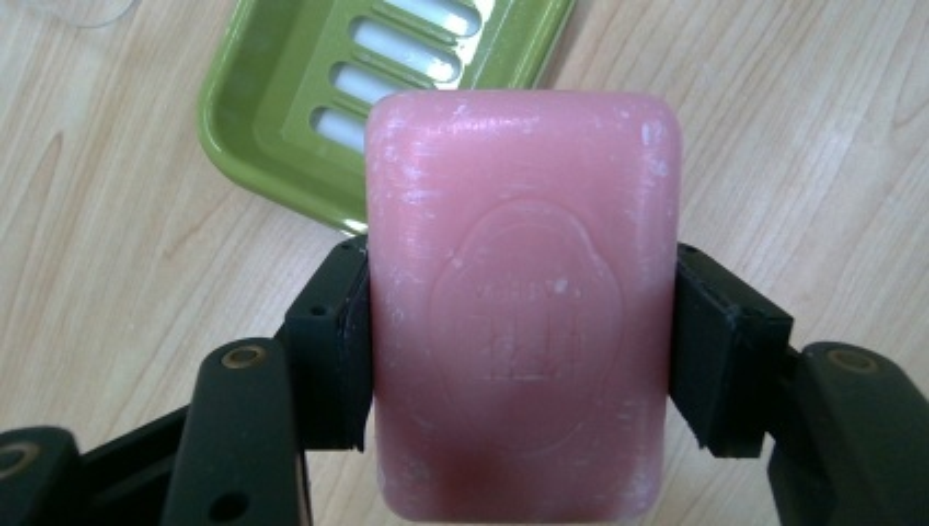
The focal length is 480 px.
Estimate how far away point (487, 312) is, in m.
0.07
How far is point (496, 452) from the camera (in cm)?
7.4
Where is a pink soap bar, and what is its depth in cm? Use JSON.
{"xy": [524, 180], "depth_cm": 6.7}
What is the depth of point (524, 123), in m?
0.07
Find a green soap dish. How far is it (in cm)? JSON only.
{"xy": [314, 55], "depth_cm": 16.8}
